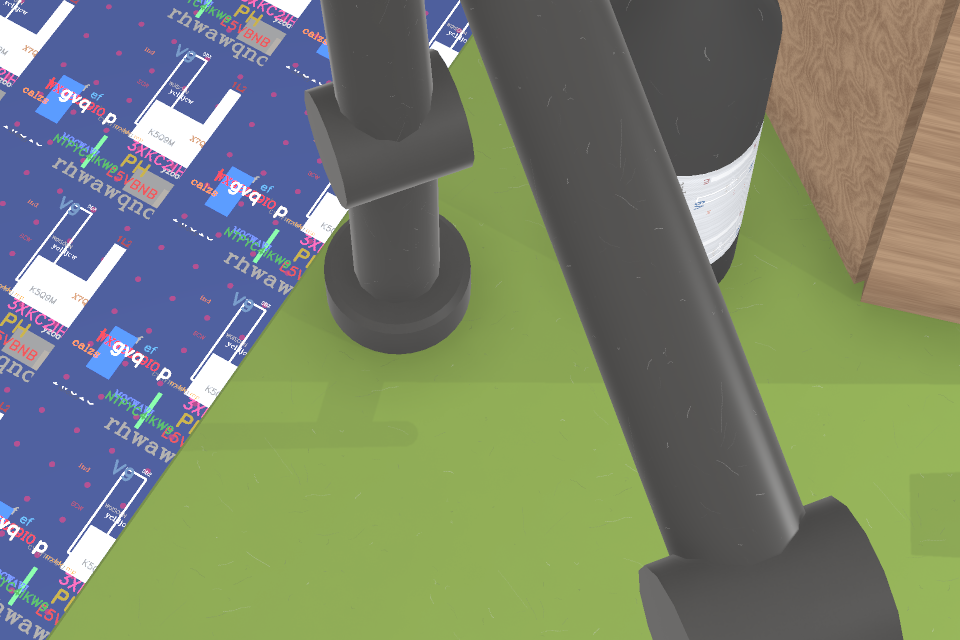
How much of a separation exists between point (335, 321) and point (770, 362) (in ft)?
0.805

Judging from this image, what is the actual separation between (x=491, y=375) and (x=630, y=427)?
567 mm

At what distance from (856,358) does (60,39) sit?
1029 millimetres

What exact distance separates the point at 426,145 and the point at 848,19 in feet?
0.765

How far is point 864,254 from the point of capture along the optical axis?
4.480 feet

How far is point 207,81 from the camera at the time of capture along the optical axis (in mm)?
2164

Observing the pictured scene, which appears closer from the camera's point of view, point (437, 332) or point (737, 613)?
point (737, 613)

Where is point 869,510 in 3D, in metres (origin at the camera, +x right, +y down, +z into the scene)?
(0.213, 0.104, 1.341)

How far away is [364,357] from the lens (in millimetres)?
1378

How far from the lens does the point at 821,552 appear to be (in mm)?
791

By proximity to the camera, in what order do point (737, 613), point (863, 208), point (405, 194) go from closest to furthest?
point (737, 613) < point (405, 194) < point (863, 208)

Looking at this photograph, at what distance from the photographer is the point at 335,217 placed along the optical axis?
82.96 inches

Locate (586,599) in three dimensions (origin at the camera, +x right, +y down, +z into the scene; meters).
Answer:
(0.057, 0.150, 1.318)

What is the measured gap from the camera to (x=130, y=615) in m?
1.314

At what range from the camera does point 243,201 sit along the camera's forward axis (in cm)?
211.4

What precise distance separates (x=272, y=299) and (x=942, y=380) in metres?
0.825

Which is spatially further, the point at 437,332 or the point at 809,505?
the point at 437,332

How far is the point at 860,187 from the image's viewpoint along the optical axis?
1.332 m

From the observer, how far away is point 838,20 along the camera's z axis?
4.183 ft

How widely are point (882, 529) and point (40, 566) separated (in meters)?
0.859

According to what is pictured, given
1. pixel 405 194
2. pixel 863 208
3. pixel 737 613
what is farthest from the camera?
pixel 863 208

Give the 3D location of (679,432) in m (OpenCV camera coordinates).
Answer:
(0.065, 0.036, 0.797)
